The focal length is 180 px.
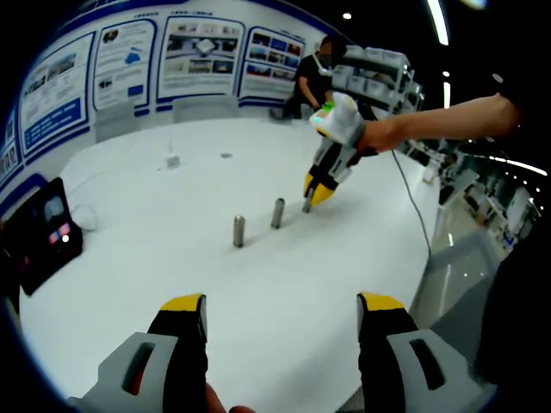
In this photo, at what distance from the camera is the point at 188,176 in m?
0.40

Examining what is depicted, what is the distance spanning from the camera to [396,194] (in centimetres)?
54.3

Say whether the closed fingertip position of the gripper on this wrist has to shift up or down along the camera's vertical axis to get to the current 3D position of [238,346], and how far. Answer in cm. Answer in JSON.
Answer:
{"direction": "down", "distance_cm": 8.9}

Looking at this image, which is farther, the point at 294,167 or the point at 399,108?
the point at 399,108

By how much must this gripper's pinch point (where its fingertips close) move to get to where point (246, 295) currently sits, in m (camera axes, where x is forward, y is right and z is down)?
(0.094, -0.044, 0.047)

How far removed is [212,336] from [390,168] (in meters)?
0.99

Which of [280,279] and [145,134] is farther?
[145,134]

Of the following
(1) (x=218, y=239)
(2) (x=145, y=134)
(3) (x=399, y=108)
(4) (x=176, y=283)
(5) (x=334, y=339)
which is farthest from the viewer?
(3) (x=399, y=108)

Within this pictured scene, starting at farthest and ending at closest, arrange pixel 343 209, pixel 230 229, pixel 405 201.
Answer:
pixel 405 201 → pixel 343 209 → pixel 230 229

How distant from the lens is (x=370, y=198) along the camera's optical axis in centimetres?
47.7

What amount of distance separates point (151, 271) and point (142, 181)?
272mm

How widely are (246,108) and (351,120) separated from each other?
232.8 cm

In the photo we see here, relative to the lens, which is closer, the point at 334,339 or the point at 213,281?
the point at 334,339

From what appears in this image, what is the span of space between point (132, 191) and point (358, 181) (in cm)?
64.5

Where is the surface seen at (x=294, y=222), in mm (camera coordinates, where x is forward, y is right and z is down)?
(338, 30, 21)

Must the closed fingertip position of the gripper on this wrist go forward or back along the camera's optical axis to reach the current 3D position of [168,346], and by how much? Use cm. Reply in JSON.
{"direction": "back", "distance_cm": 7.0}

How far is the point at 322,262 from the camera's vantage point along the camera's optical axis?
0.27m

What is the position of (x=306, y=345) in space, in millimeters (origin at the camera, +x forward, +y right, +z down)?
(167, 33, 155)

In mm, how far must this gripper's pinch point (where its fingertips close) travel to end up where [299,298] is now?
119

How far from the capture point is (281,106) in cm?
242.2

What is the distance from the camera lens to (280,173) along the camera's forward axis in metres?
0.49

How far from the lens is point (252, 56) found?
1643 mm

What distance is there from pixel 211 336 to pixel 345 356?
0.519 feet

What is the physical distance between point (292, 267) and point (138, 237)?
0.26 m

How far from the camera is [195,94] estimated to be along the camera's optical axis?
1.59 meters

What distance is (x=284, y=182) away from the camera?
44.8 cm

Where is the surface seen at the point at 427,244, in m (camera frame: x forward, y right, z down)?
(0.351, 0.384, 0.087)
